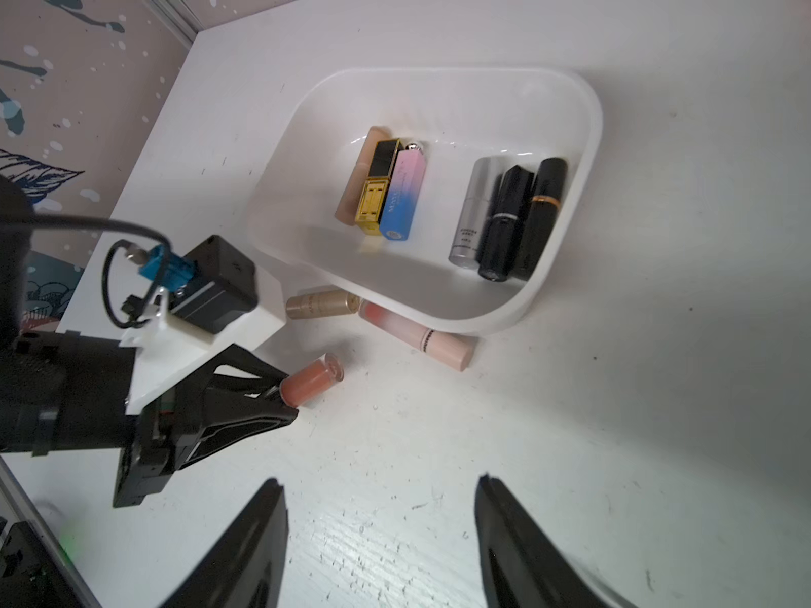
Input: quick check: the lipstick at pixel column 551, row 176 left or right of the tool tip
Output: Right
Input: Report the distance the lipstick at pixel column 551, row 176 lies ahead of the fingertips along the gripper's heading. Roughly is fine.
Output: About 18 centimetres
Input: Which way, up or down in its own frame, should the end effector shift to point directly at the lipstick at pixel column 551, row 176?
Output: Up
